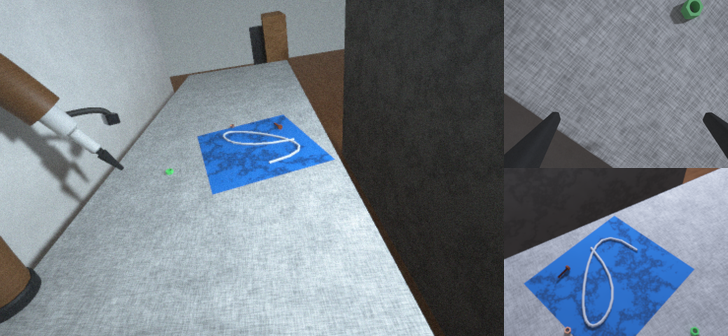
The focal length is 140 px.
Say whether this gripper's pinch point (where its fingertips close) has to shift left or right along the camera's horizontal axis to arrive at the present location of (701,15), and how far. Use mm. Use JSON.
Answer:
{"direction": "right", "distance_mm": 77}

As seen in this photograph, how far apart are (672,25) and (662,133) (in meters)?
0.113

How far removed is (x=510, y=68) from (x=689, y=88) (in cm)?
17.3

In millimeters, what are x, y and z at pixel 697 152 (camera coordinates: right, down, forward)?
(93, 78, 155)

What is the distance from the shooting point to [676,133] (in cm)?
14.8

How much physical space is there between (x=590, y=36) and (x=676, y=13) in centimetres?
8.9

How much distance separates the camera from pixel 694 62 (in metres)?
0.144

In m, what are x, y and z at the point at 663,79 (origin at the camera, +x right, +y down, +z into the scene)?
(0.049, -0.004, 0.140)

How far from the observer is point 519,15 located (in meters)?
0.115

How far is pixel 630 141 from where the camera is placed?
0.463ft

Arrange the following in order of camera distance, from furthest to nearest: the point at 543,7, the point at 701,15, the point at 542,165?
the point at 542,165, the point at 701,15, the point at 543,7

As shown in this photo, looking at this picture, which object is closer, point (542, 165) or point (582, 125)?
point (582, 125)

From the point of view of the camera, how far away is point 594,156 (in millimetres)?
376

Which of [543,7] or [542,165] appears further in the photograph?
[542,165]

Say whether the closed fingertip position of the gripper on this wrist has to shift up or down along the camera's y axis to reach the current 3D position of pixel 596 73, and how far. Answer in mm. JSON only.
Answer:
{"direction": "up", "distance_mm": 32}

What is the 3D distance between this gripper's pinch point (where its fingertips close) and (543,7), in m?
0.117

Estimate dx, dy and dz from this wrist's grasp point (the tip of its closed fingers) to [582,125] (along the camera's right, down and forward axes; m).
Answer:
(-0.044, 0.018, 0.040)

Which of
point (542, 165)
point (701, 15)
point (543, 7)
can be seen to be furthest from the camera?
point (542, 165)

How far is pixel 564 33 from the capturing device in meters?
0.122

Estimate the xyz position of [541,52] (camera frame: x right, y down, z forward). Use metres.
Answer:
(-0.066, -0.028, 0.120)

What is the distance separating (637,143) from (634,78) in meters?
0.069

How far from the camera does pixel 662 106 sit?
0.468 ft

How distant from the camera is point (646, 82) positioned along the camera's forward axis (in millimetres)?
138

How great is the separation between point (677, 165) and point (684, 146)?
0.077 feet

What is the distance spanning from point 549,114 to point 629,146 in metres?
0.091

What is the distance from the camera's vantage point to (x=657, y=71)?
13.8cm
